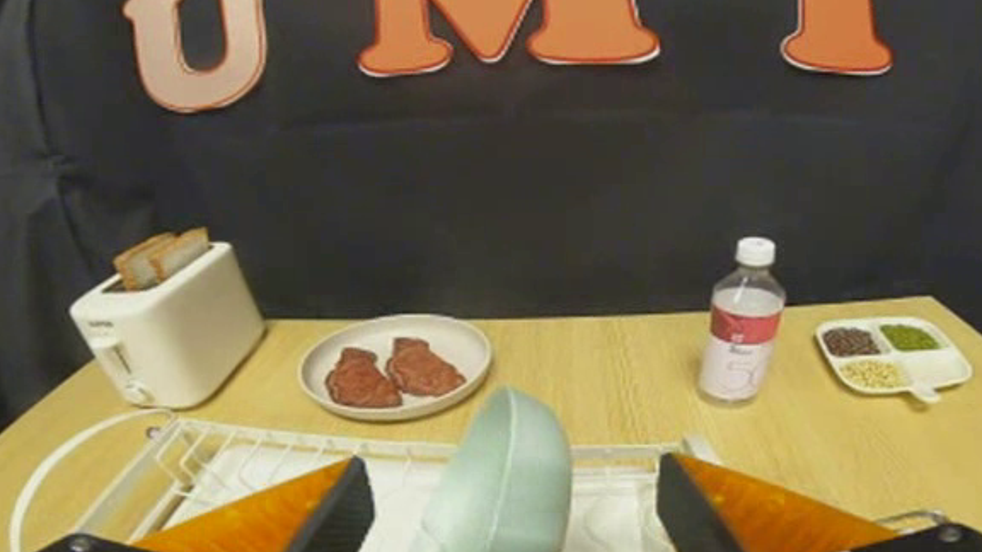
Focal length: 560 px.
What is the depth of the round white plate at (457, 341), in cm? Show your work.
Physical size ≈ 20.2 cm
Edge pixels: (301, 377), (491, 358)
Size in the image = √((491 − 301)² + (377 − 358)²) = 191 px
Depth = focal length × physical size / size in the image = 560 × 20.2 / 191 = 59.2 cm
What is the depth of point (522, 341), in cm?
63.0
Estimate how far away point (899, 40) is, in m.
0.502
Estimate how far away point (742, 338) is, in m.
0.426
